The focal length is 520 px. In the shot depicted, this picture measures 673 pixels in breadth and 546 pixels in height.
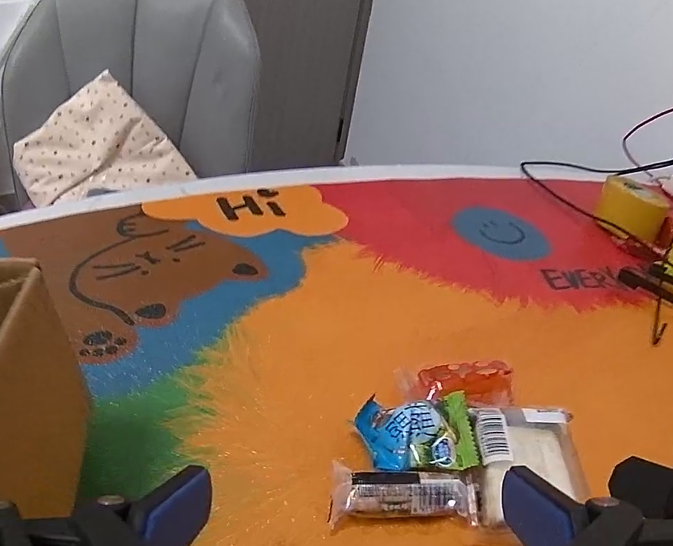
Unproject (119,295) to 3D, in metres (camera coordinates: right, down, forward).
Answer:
(-0.142, 0.012, 0.321)

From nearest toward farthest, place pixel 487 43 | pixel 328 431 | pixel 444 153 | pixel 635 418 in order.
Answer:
pixel 328 431
pixel 635 418
pixel 487 43
pixel 444 153

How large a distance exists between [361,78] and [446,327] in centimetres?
181.2

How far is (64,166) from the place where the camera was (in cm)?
80.5

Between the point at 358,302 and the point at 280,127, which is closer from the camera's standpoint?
the point at 358,302

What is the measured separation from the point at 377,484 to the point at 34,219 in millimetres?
353

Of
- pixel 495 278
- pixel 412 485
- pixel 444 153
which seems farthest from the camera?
pixel 444 153

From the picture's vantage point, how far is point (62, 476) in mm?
165

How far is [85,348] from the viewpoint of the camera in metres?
0.28

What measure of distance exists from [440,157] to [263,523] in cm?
146.0

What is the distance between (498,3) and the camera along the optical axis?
1.21 m

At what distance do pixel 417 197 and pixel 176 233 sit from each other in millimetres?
230

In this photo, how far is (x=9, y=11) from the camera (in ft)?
4.00

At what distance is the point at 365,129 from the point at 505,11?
0.86 m

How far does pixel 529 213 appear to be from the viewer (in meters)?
0.52

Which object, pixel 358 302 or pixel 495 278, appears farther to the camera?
pixel 495 278

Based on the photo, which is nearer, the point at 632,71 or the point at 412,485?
the point at 412,485

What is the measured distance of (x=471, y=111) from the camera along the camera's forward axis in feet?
4.53

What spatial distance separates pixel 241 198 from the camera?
1.467 ft

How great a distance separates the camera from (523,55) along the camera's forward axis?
115.9 centimetres

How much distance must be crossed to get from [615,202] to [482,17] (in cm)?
99.3

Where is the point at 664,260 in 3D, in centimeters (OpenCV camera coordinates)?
(32.9, -2.3, 45.3)

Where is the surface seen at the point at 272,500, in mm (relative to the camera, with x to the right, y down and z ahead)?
(-30, 102, 218)
